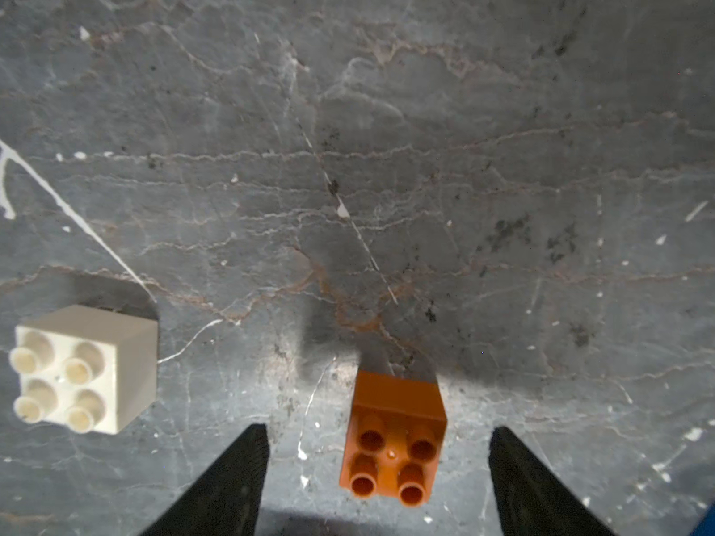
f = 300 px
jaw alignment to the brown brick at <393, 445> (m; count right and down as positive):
0.003, 0.004
